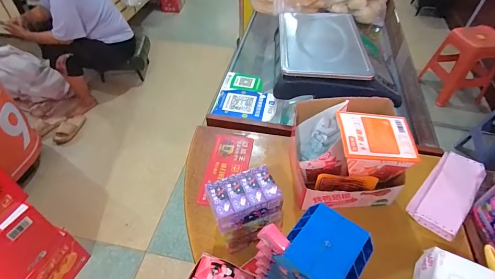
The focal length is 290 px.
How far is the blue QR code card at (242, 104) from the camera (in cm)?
82.8
